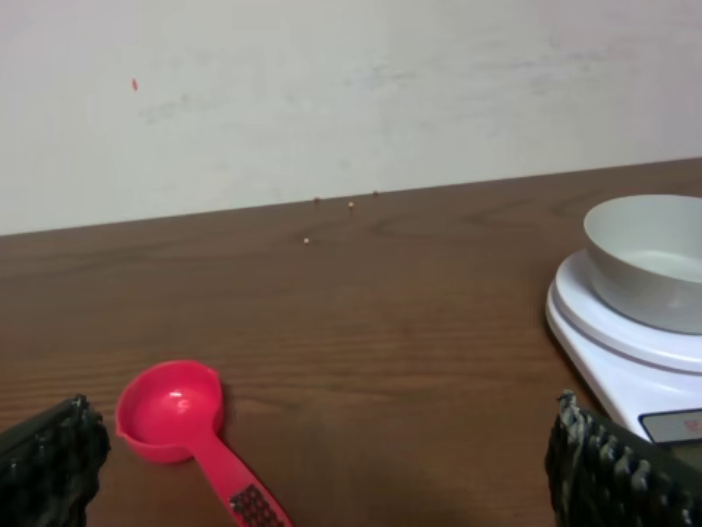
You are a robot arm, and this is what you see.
[request] Which border of the image, left or right, is nearer to the bowl at (692, 255)? Answer in JSON.
[reply] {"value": "right"}
[request] Between the white scale at (695, 390) and the image centre, which has the larger pixel x-coordinate, the object or the centre? Answer in JSON.
[reply] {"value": "the object"}
